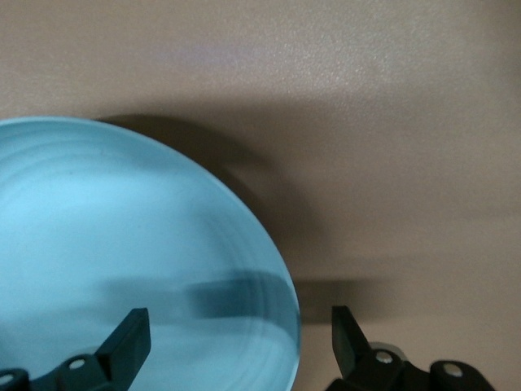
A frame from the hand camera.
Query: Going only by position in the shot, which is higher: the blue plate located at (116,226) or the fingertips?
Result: The blue plate located at (116,226) is higher in the shot.
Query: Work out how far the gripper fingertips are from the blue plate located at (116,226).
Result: I estimate 0.076 m.
